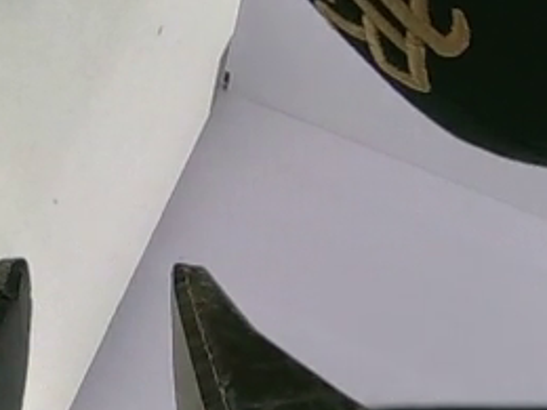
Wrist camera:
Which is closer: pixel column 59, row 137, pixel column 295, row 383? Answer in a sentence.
Pixel column 295, row 383 is closer to the camera.
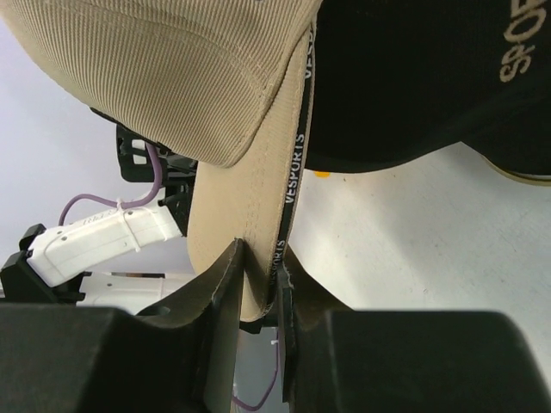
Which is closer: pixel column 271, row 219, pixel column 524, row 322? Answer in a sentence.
Pixel column 271, row 219 is closer to the camera.
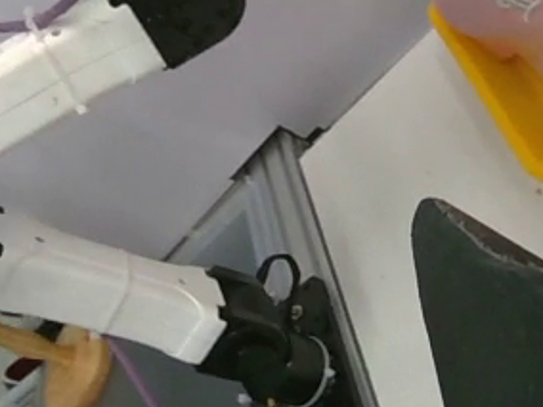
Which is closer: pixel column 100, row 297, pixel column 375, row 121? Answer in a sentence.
Pixel column 100, row 297 is closer to the camera.
